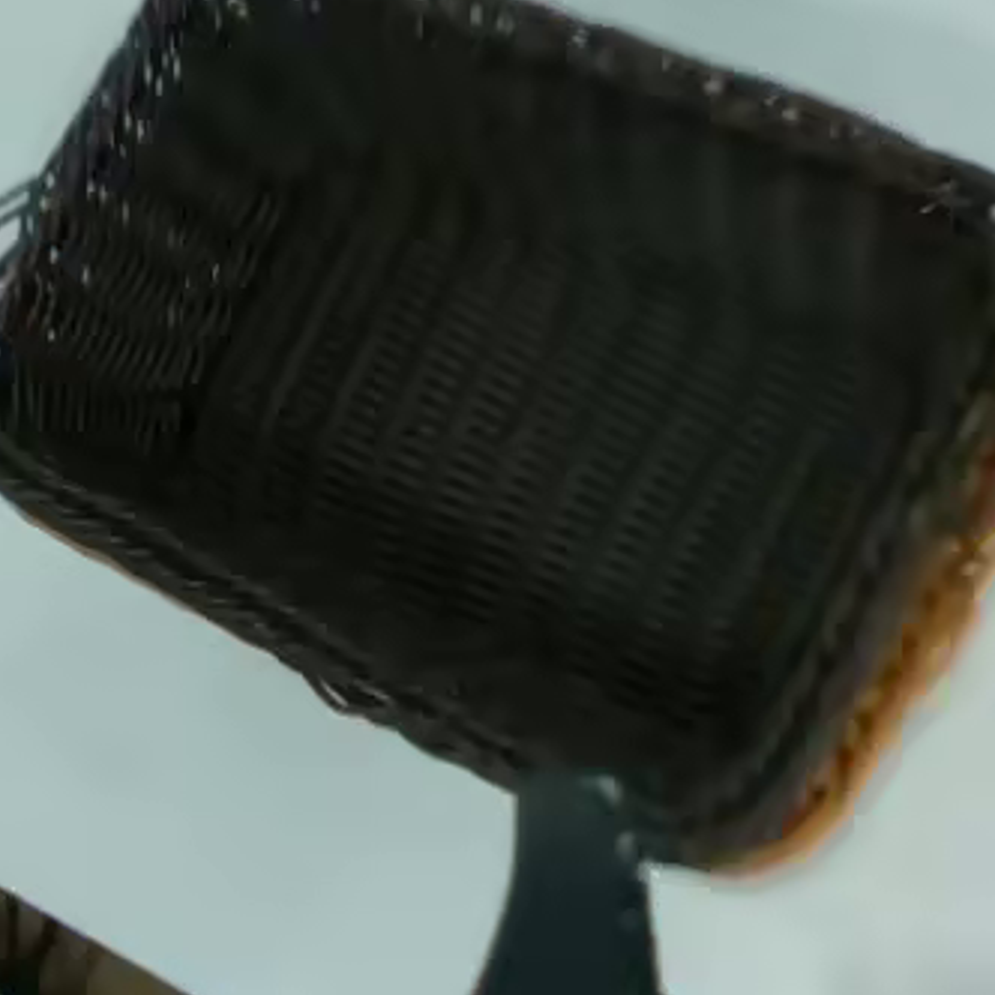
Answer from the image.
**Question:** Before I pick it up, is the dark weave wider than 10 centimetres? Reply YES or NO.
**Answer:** YES.

